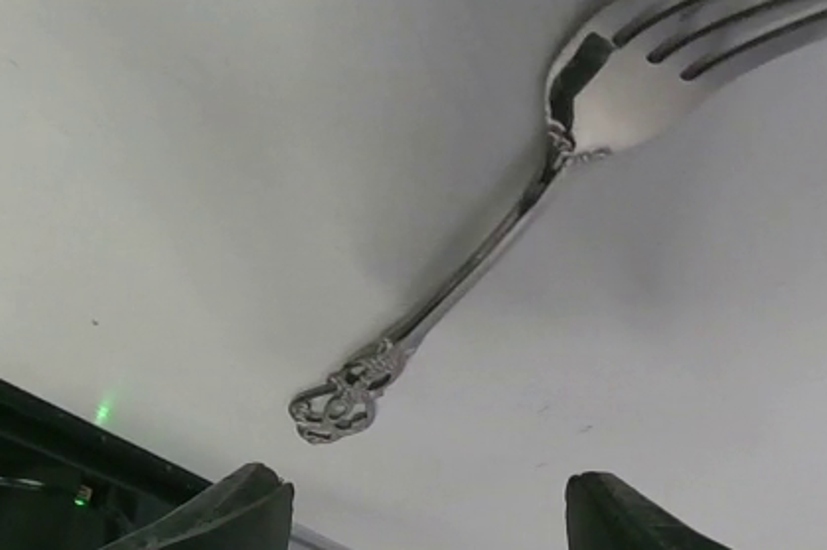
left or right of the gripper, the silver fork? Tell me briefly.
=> Looks like right.
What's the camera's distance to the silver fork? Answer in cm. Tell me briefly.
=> 12.0 cm or so.
